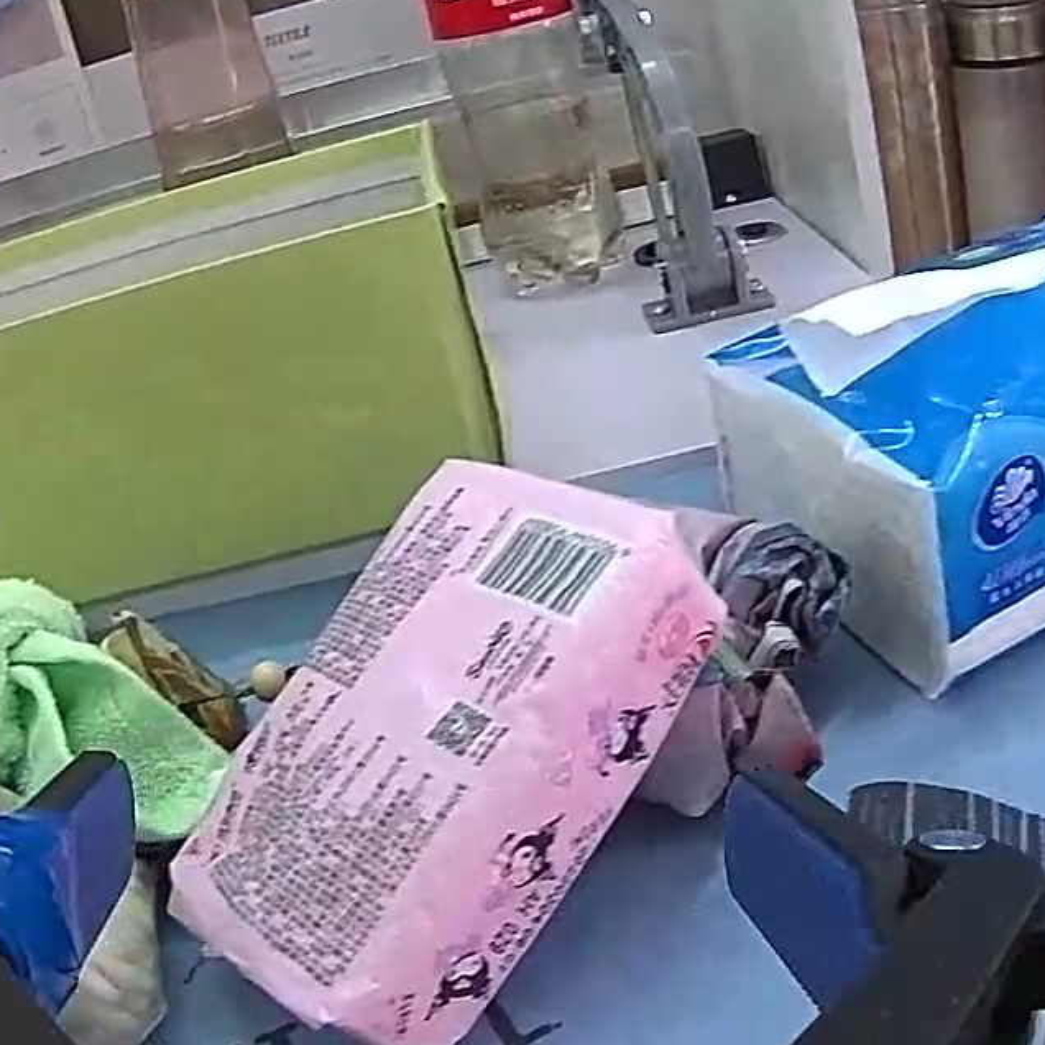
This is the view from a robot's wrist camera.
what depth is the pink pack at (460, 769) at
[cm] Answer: 20.1 centimetres, roughly.
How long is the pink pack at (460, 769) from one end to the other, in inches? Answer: Somewhere around 4.2 inches.
